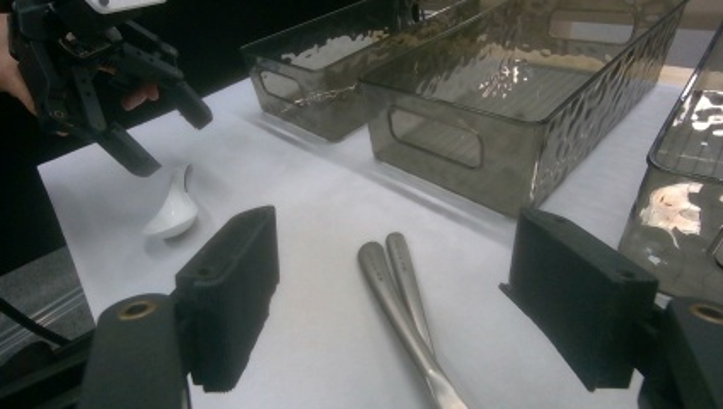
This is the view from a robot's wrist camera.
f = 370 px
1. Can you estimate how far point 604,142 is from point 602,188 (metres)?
I get 0.063 m.
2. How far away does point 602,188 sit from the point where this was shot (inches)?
Looks like 10.5 in.
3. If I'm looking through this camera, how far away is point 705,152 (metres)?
Roughly 0.278 m from the viewpoint.
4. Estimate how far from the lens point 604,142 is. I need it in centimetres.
Roughly 30.7 cm.
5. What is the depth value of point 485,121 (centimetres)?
Estimated at 22.5 cm.
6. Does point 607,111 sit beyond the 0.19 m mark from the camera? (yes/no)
yes
